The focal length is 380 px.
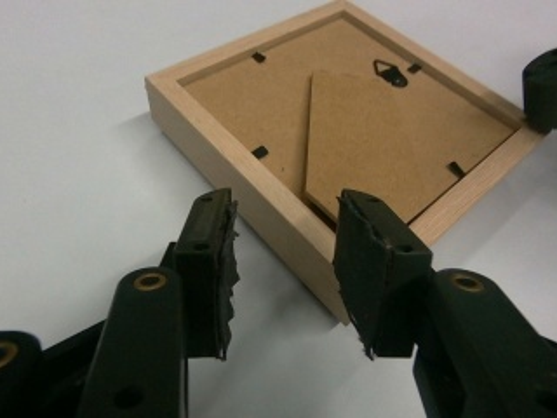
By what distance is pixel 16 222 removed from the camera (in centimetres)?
13.9

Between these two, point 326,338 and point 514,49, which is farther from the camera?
point 514,49

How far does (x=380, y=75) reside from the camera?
0.571 ft

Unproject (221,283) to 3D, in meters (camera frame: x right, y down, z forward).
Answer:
(-0.012, 0.015, 0.077)

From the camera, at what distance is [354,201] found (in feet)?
0.29

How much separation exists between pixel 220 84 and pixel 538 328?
155mm

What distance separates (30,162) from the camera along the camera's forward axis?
6.08 inches

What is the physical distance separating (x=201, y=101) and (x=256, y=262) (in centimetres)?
6.8

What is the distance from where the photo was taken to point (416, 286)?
74 millimetres

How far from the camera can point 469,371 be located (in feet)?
0.18

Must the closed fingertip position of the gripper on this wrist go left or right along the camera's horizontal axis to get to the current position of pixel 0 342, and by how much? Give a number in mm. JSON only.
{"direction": "left", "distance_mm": 45}

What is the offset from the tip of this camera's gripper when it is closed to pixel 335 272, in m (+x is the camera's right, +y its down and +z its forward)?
(0.013, 0.010, -0.014)

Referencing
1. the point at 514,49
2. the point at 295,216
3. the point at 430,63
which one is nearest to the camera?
the point at 295,216

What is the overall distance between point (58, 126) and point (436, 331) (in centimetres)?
17.5

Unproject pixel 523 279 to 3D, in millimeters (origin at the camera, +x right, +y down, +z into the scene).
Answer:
(97, 28, 157)

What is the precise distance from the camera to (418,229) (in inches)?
4.47

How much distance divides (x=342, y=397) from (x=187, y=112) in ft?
0.37

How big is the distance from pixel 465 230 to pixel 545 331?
0.05 meters

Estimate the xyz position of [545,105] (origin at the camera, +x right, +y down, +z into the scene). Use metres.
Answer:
(0.098, -0.038, 0.145)

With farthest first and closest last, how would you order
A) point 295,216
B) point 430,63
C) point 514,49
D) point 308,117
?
1. point 514,49
2. point 430,63
3. point 308,117
4. point 295,216

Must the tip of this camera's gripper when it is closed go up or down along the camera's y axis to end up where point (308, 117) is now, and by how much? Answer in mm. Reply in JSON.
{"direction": "up", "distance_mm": 43}

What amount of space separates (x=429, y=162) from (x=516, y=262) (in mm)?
58

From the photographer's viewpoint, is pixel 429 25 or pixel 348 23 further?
pixel 429 25

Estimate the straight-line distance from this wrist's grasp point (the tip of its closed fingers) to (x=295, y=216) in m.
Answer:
0.01

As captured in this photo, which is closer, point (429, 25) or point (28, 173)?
point (28, 173)

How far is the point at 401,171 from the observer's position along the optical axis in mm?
142

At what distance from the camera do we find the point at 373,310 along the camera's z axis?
0.08m
